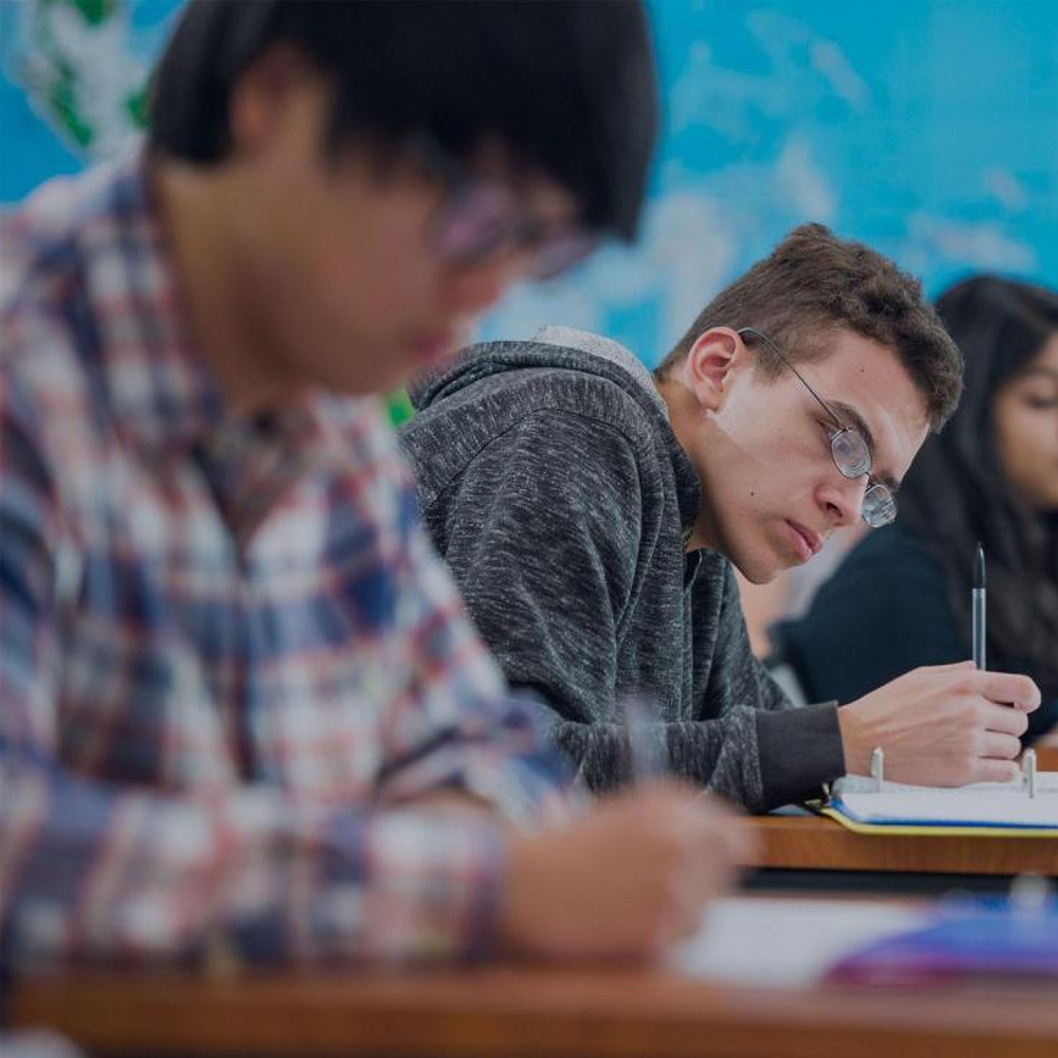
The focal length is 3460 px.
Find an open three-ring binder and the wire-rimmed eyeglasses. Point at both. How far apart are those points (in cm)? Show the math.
Open three-ring binder: pixel (1047, 806), depth ≈ 250.3 cm
Wire-rimmed eyeglasses: pixel (844, 445), depth ≈ 268.4 cm
Offset across the image ≈ 30.6 cm
Depth offset = 268.4 − 250.3 = 18.1 cm
Distance = √(offset across the image² + depth offset²) = √(30.6² + 18.1²) = 35.6 cm
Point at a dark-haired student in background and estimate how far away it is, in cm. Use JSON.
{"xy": [1034, 552], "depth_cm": 365.7}
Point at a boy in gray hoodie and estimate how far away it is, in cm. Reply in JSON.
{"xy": [693, 504], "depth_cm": 274.0}
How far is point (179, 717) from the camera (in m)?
1.80
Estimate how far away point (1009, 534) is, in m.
3.62
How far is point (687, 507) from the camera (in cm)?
273.9
